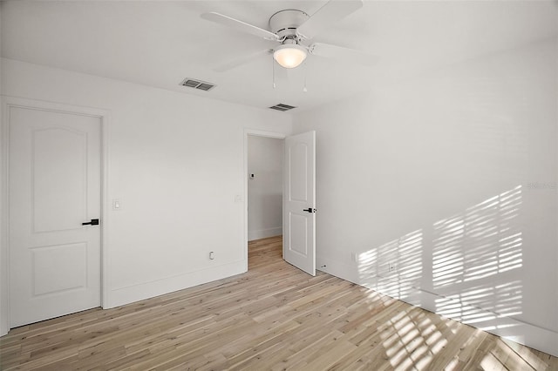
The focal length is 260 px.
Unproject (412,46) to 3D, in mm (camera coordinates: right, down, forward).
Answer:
(1148, -1193, 2217)

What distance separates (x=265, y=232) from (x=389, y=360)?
14.4 ft

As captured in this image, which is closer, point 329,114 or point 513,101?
point 513,101

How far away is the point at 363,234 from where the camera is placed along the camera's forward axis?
3447 millimetres

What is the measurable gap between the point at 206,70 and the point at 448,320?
3.55m

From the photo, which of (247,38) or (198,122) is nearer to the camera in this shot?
(247,38)

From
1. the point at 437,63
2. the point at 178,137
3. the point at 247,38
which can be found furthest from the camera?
the point at 178,137

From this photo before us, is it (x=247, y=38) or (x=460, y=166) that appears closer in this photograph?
(x=247, y=38)

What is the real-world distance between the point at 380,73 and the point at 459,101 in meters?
0.83

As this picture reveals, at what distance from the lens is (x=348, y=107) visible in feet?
11.8

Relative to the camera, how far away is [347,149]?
364 centimetres

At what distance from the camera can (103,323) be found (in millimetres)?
2574

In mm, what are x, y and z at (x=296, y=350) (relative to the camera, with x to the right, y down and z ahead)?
(142, 1382, 2162)

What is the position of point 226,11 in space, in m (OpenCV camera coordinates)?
(-0.36, -1.18, 1.75)

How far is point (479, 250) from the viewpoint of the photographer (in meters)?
2.45

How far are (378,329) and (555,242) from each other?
161 centimetres

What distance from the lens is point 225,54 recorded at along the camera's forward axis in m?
2.34

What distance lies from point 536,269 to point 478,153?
1.08 m

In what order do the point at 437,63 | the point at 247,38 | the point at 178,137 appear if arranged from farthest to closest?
1. the point at 178,137
2. the point at 437,63
3. the point at 247,38

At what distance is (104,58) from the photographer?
241 centimetres

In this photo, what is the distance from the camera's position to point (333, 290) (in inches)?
130

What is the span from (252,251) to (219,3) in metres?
4.19

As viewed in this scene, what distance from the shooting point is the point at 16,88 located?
242 centimetres
